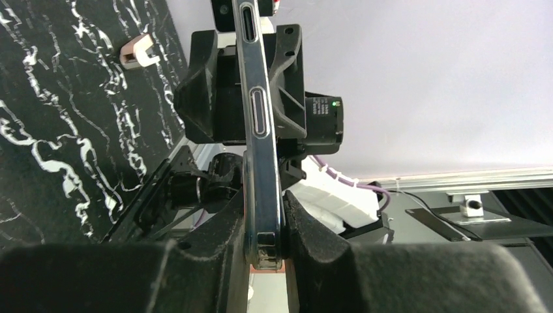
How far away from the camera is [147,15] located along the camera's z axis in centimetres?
46.5

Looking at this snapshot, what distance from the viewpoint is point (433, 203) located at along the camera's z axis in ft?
2.589

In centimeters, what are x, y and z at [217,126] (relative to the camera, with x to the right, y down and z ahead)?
(-4.5, -2.7, 23.4)

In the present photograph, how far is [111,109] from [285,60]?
0.270 m

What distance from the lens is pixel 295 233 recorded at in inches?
3.39

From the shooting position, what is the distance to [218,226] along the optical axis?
0.297 ft

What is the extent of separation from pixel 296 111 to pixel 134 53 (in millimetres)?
283

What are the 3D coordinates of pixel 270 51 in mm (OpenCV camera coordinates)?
(0, -88, 231)

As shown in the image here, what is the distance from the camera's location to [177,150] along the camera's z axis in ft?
1.718

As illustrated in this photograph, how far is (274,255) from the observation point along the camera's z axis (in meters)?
0.099

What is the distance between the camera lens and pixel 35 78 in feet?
0.889

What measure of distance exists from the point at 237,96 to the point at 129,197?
9.56 inches

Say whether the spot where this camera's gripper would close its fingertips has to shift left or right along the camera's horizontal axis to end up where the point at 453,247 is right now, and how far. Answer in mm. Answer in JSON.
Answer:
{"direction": "right", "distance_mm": 24}

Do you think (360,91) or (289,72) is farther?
(360,91)

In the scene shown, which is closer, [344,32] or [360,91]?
[344,32]

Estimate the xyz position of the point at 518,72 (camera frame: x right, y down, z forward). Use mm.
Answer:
(508, -178, 571)

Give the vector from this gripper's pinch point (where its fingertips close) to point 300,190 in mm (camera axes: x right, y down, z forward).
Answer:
(45, 28, 262)

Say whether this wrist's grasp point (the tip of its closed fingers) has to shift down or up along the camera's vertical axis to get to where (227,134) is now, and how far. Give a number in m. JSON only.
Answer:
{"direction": "up", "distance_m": 0.038}

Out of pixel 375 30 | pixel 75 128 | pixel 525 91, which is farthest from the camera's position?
pixel 525 91

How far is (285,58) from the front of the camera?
0.218 meters

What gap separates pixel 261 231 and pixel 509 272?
7.3 centimetres

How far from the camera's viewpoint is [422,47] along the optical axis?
22.13 inches

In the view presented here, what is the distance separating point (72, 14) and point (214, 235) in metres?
0.369

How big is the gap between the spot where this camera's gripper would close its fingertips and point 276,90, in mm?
78

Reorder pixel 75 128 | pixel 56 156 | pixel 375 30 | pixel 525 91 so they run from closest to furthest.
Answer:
pixel 56 156 < pixel 75 128 < pixel 375 30 < pixel 525 91

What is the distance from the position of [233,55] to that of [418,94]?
20.30 inches
